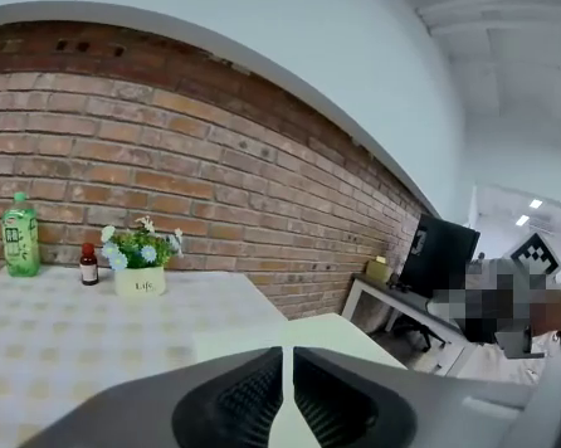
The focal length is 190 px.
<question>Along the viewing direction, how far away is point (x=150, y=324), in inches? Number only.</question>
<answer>12.0</answer>
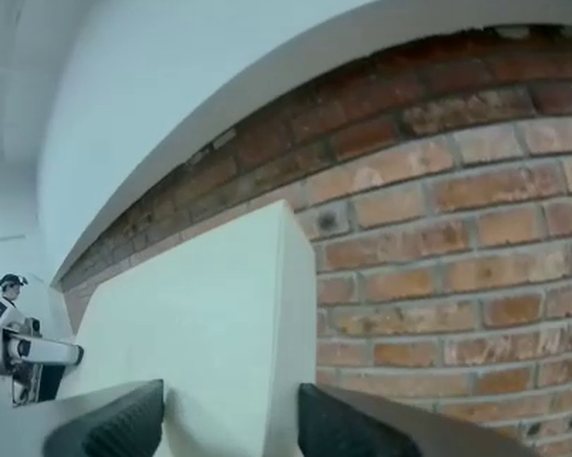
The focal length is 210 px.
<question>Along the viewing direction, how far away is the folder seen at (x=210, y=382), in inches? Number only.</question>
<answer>2.8</answer>
